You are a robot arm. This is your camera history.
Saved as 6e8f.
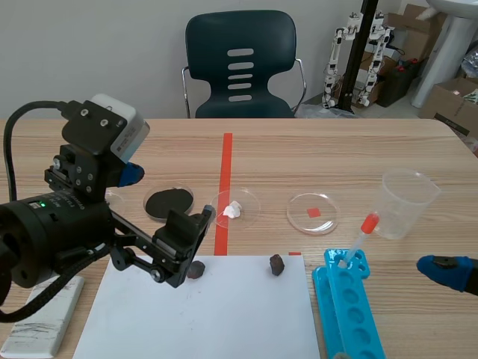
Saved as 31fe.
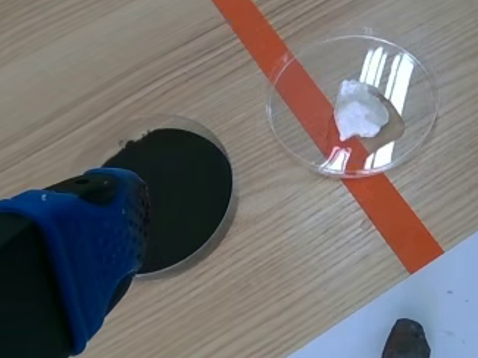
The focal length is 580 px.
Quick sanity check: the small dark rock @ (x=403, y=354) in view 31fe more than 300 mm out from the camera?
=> No
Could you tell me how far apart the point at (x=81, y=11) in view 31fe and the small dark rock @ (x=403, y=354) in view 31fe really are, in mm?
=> 283 mm
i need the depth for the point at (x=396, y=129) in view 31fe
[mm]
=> 297 mm
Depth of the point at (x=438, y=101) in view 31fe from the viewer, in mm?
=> 300 mm
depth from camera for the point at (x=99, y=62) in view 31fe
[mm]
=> 358 mm
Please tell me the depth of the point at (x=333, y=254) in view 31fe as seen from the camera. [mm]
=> 275 mm
